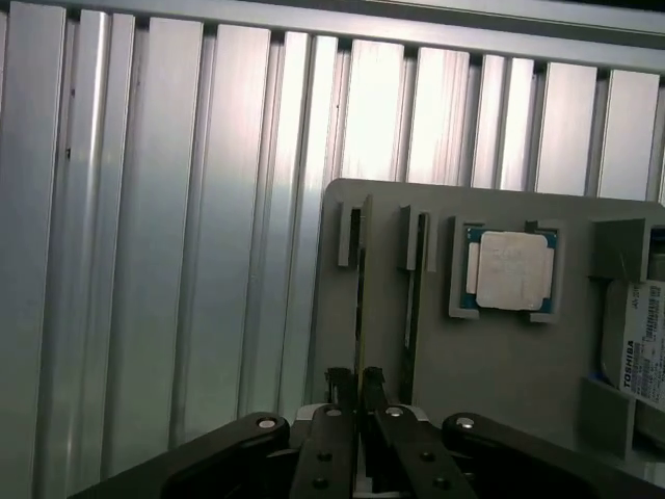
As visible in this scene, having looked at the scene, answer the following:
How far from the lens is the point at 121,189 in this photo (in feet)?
0.787

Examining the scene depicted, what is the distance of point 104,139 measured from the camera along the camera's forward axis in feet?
0.784

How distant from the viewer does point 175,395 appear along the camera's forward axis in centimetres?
24.3

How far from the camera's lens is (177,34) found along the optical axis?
0.239 meters

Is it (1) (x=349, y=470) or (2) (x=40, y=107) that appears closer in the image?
(1) (x=349, y=470)

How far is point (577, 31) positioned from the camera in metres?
0.247

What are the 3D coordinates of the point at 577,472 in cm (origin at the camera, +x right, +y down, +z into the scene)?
(4.8, 4.3, 7.9)

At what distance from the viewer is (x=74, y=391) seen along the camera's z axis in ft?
0.789

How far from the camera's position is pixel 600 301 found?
24.3 cm

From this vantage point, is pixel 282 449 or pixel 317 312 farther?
pixel 317 312

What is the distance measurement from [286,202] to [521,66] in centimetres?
16.5

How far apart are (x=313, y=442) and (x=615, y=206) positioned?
244mm

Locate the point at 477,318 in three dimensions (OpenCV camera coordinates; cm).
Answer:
(8.6, 3.8, 24.0)

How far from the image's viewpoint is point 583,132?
0.248 meters

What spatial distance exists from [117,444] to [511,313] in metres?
0.247

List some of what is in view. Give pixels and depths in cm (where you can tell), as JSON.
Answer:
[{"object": "labelled drive", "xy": [642, 349], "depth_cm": 20.7}, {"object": "ram", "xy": [362, 281]}, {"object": "grey holder", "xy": [384, 343], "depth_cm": 23.9}, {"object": "square silver CPU", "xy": [511, 270], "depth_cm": 22.7}]

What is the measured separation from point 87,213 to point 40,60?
0.094 meters
